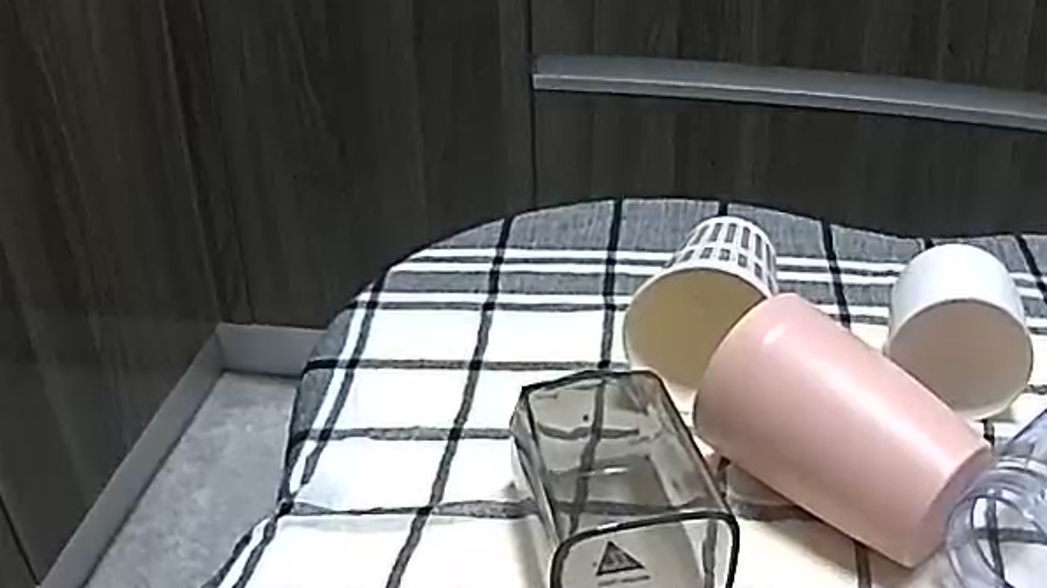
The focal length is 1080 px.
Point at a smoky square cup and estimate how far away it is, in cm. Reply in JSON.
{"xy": [620, 525], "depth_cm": 35.3}
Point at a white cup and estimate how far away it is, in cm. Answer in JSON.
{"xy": [963, 323], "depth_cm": 45.6}
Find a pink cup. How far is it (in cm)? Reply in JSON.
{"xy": [840, 429], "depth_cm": 39.9}
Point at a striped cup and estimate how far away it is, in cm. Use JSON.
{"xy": [700, 306], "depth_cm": 46.9}
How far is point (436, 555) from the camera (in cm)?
41.7
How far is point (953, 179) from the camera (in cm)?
101.7
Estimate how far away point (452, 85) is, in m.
1.05
